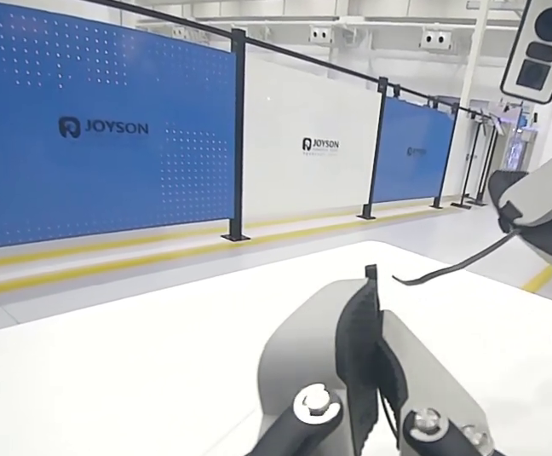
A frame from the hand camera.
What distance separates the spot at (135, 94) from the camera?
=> 230 cm
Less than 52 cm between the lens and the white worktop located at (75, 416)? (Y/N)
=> Y
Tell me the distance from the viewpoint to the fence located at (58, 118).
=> 212 cm
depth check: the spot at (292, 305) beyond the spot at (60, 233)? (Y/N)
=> N
